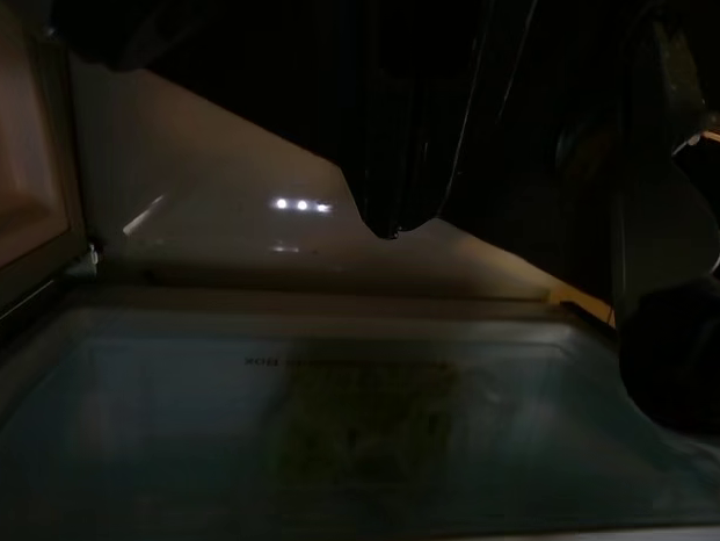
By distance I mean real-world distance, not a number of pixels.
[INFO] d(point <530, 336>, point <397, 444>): 216 mm
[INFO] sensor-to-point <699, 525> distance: 288 mm
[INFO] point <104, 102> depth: 427 mm
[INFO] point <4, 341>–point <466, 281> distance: 457 mm
